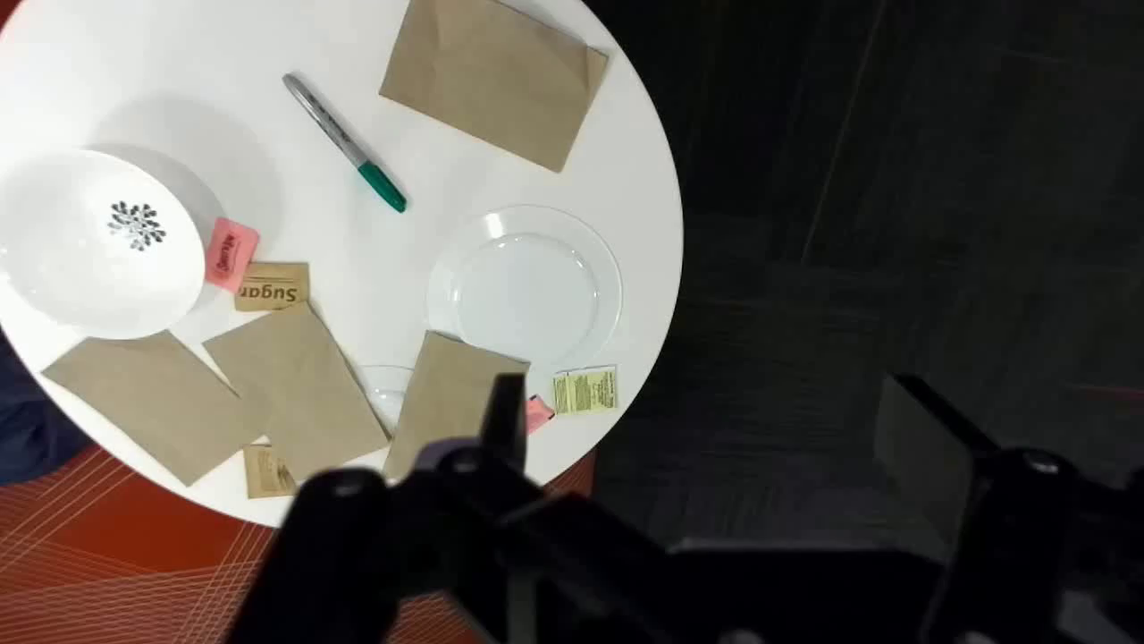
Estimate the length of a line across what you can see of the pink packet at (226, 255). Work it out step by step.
Actual span ≈ 5.7 cm
Edges: (216, 284), (239, 224)
Span in the image = √((239 − 216)² + (284 − 224)²) = 64 px
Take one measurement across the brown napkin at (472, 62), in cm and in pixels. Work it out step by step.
Actual span ≈ 16.2 cm
Edges: (401, 31), (585, 113)
Span in the image = √((585 − 401)² + (113 − 31)²) = 201 px
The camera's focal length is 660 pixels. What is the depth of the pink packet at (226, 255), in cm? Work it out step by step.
Distance from the camera = focal length × actual span / span in the image = 660 × 5.7 / 64 = 58.8 cm
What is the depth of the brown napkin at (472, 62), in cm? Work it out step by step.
Distance from the camera = focal length × actual span / span in the image = 660 × 16.2 / 201 = 53.2 cm
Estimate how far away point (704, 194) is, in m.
1.442
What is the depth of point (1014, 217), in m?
1.572
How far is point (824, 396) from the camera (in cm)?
171.4
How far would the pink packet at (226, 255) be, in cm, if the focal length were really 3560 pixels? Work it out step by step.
Distance from the camera = focal length × actual span / span in the image = 3560 × 5.7 / 64 = 317.1 cm
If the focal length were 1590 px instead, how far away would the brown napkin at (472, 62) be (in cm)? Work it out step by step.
Distance from the camera = focal length × actual span / span in the image = 1590 × 16.2 / 201 = 128.1 cm
